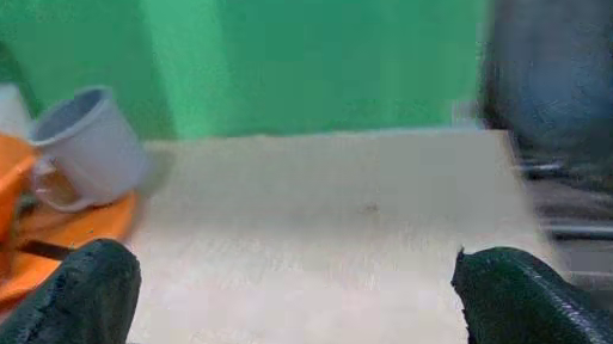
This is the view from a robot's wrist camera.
Query: For my lab report, what is the width of the cup seen at x=83, y=136?
Result: 0.096 metres.
Query: How far is the cup seen at x=83, y=136 from me, looking through this camera?
Result: 0.402 metres.
